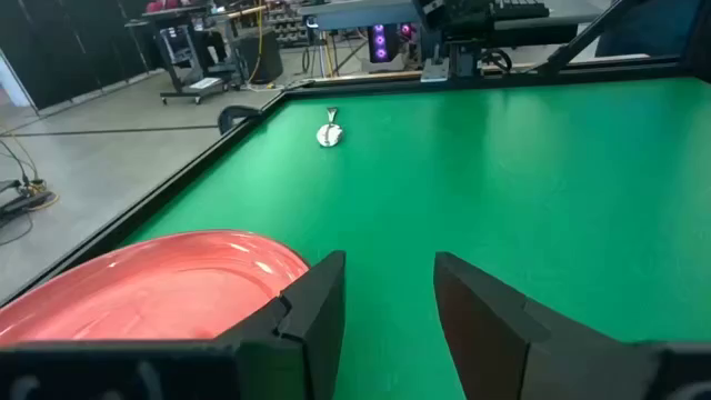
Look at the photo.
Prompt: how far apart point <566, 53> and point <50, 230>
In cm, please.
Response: 249.7cm

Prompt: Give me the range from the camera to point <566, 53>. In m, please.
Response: 0.619m

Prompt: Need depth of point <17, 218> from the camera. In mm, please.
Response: 2124mm

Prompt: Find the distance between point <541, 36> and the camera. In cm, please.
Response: 62.8cm

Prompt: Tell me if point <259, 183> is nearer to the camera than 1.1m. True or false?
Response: True

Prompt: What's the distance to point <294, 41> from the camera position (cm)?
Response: 333.2cm

